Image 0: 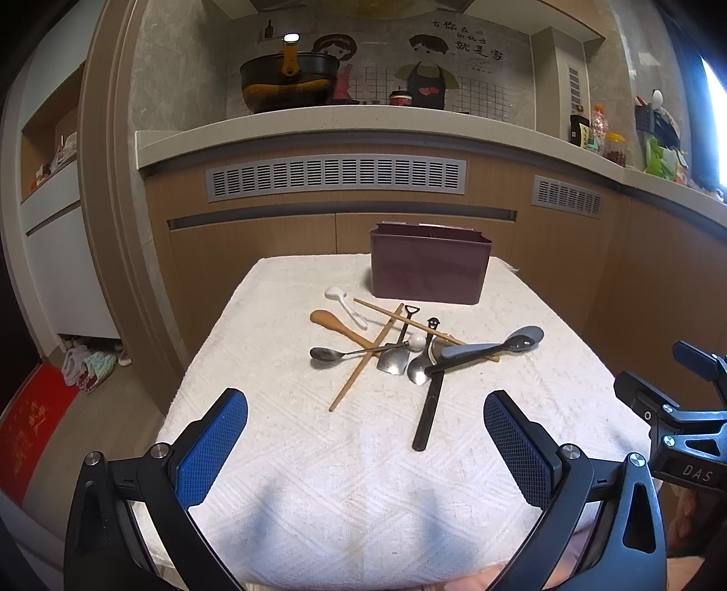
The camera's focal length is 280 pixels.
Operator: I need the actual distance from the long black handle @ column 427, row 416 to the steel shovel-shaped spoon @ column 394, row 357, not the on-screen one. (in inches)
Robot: 3.6 in
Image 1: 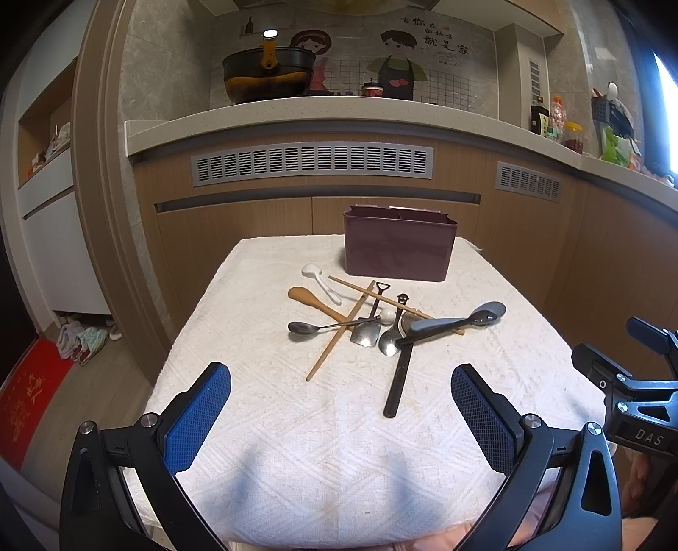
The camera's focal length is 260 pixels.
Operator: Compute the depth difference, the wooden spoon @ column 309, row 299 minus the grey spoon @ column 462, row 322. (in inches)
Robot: 2.3 in
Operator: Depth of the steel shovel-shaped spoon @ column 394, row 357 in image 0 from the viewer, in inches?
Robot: 12.6 in
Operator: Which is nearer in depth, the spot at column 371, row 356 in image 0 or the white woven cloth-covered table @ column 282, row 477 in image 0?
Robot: the white woven cloth-covered table @ column 282, row 477 in image 0
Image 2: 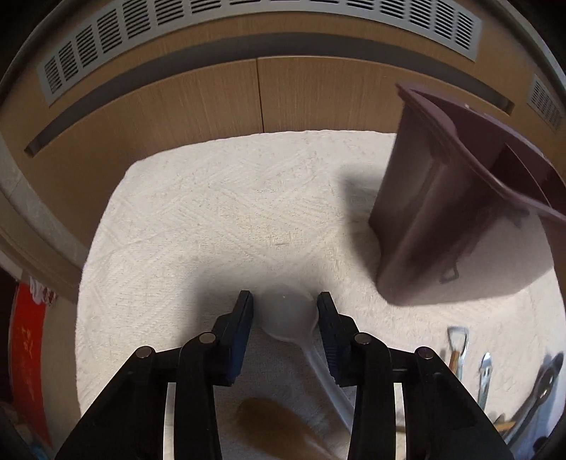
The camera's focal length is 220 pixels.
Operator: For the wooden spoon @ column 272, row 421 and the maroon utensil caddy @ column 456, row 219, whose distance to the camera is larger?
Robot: the wooden spoon
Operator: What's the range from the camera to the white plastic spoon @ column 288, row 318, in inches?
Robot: 4.4 in
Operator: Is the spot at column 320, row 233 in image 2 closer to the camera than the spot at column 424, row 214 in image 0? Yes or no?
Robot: yes
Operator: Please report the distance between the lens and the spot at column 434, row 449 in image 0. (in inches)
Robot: 8.4 in
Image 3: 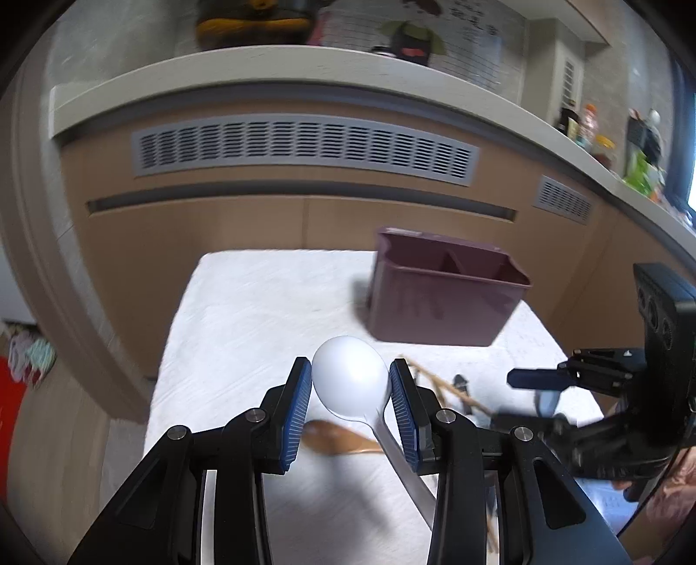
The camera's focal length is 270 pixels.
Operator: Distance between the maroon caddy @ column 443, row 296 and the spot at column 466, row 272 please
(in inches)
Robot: 3.8 in
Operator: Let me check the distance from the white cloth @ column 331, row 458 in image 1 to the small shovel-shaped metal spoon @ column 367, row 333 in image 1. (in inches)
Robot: 6.5 in
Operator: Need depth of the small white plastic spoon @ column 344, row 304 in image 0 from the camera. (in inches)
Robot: 16.6 in
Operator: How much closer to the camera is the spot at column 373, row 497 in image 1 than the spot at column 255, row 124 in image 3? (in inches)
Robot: 6.6 in
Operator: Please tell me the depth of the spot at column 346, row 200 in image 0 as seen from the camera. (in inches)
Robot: 22.8 in
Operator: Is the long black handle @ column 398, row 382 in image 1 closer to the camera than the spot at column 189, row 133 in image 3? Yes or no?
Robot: yes
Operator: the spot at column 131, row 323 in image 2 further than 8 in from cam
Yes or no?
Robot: no
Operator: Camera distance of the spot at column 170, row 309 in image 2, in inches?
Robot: 4.7 in
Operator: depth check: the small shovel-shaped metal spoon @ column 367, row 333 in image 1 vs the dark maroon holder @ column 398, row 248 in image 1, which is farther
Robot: the dark maroon holder
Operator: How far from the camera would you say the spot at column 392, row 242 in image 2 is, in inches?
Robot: 4.5 in
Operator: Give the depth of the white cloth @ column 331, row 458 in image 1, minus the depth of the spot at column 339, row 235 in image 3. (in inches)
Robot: -11.1 in
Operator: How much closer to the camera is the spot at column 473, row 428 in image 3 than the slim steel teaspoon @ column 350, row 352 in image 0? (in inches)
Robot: 10.4 in
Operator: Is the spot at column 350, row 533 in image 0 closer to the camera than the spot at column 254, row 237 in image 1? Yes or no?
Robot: yes
